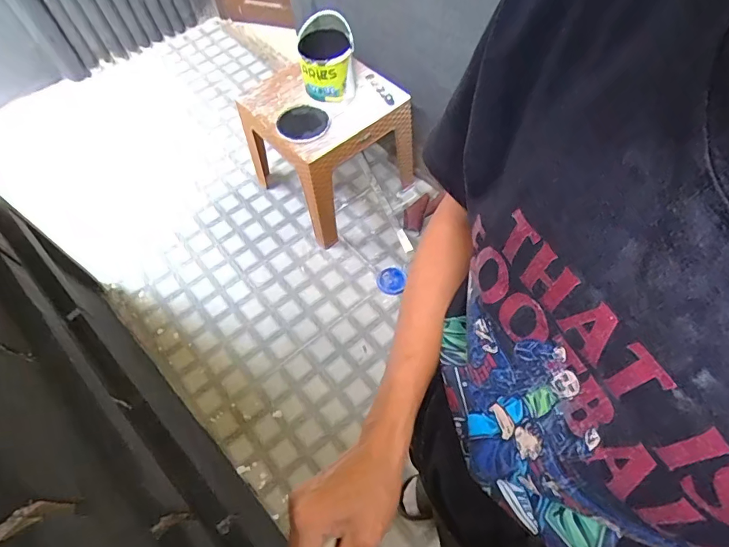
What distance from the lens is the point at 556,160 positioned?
232mm

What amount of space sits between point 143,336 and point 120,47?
1499 mm

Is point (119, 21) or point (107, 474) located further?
point (119, 21)

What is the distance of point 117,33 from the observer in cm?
207.5

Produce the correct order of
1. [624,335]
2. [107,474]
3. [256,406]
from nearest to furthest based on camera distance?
[624,335]
[107,474]
[256,406]

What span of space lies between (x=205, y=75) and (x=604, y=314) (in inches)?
102.41

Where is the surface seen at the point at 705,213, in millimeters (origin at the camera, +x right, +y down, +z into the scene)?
(127, -22, 168)

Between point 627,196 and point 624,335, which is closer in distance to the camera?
point 627,196

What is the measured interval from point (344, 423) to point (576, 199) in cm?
134.7

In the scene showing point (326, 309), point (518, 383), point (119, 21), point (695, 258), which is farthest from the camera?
point (119, 21)

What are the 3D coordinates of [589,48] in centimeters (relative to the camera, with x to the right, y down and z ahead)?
(11.0, -10.9, 21.9)

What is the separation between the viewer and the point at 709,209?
0.17 meters

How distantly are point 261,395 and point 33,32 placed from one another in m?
1.85

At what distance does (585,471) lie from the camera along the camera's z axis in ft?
0.86

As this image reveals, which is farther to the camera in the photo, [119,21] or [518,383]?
[119,21]

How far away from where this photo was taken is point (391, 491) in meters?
0.36

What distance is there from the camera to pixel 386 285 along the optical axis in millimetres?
1714

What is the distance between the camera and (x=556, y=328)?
0.863 ft

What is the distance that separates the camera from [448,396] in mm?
420

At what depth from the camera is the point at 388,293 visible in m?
1.71

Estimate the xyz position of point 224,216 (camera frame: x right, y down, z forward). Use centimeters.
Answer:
(-59.2, -24.3, 190.7)

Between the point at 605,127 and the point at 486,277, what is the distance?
0.424 ft
